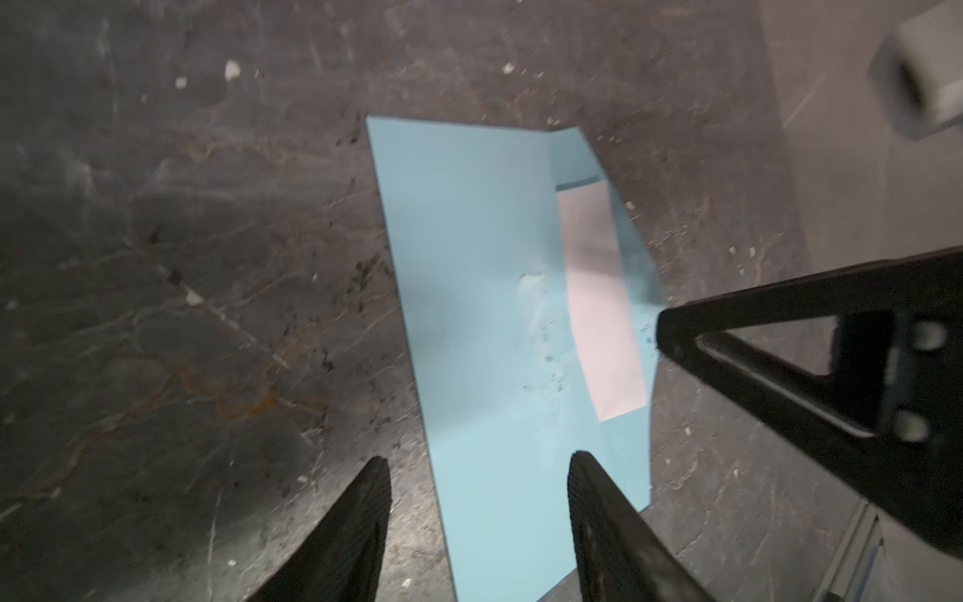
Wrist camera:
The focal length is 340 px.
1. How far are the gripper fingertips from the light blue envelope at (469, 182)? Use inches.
My estimate: 4.9 inches.
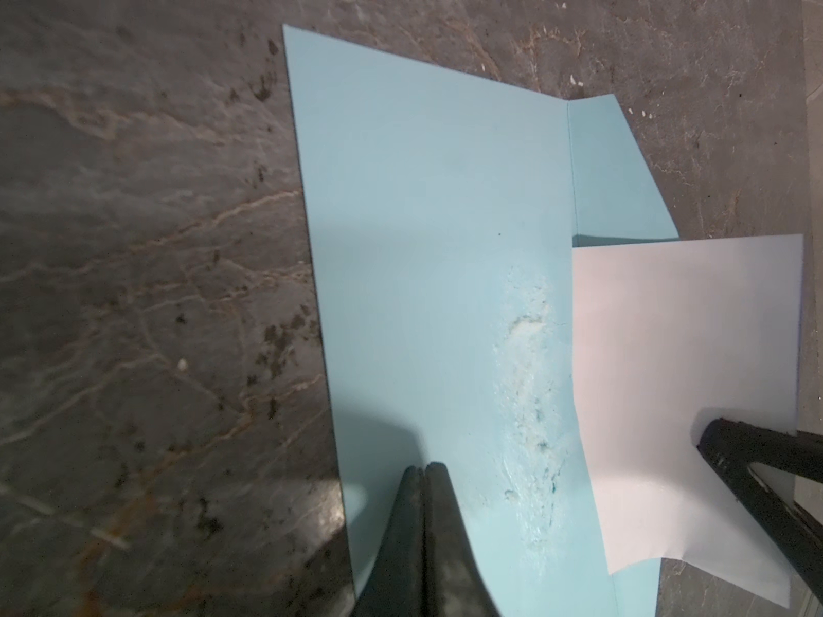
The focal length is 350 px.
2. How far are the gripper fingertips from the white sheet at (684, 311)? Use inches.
My estimate: 4.6 inches.
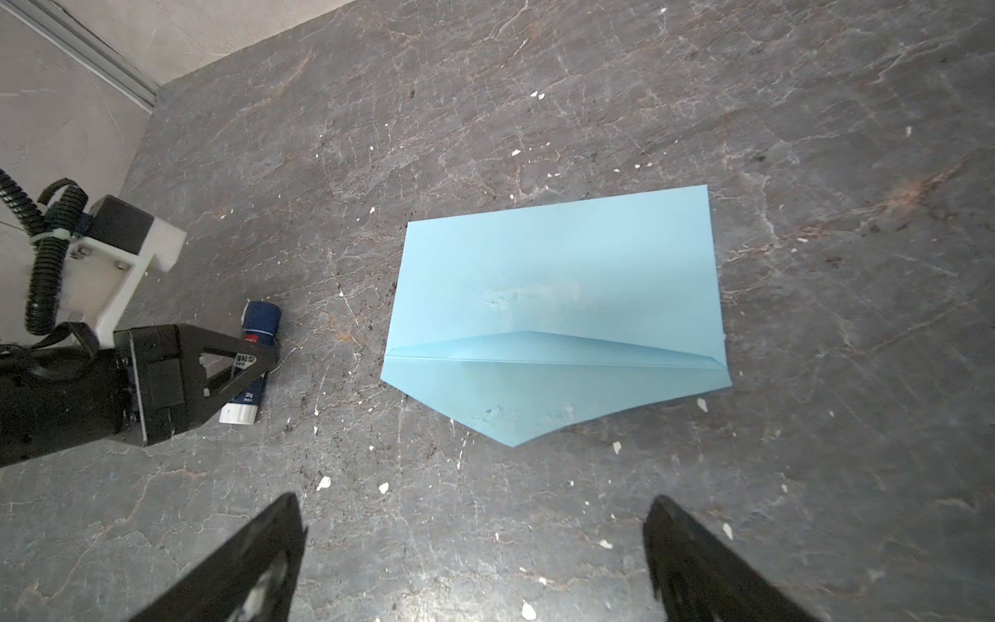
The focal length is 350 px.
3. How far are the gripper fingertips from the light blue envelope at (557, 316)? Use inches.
My estimate: 6.0 inches.
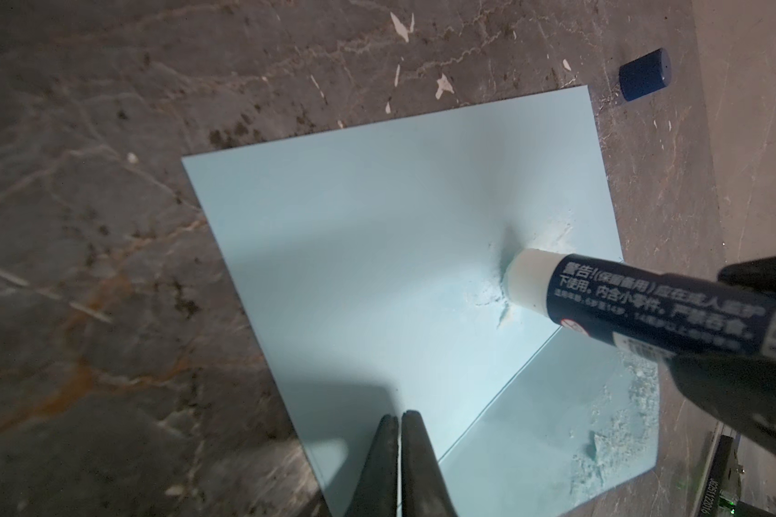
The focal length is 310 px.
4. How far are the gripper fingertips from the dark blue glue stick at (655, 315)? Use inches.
My estimate: 3.1 inches.
